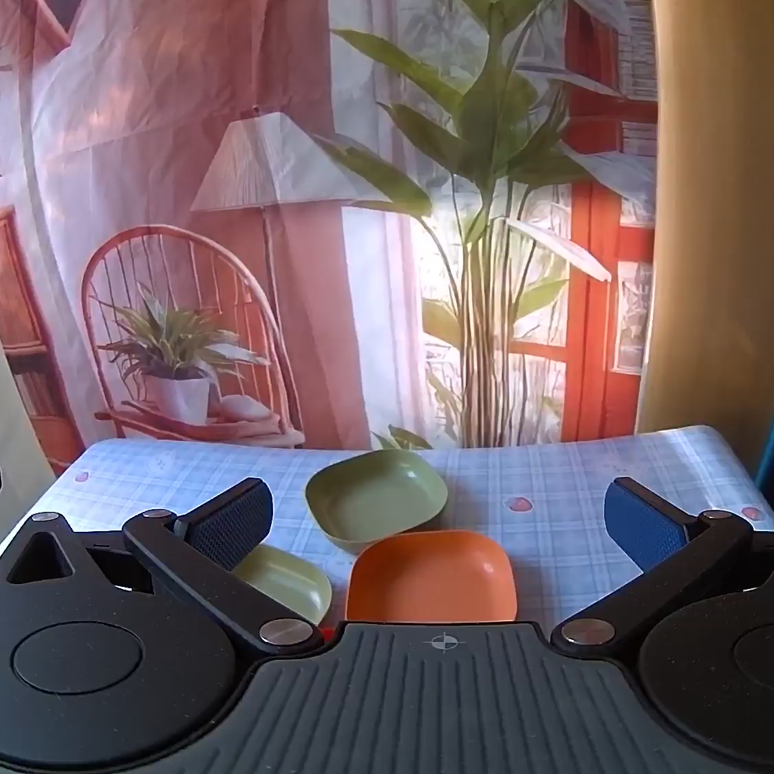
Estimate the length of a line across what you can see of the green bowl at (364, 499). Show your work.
Actual size ≈ 14.6 cm
Edge pixels: (316, 521), (435, 471)
Size in the image = √((435 − 316)² + (521 − 471)²) = 129 px
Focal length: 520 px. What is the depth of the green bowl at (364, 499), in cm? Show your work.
Distance from the camera = focal length × actual size ÷ size in the image = 520 × 14.6 ÷ 129 = 58.9 cm
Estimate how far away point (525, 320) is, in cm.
65.3
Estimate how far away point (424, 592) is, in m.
0.448
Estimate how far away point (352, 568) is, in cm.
44.2
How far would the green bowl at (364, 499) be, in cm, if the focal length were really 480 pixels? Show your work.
Distance from the camera = focal length × actual size ÷ size in the image = 480 × 14.6 ÷ 129 = 54.3 cm
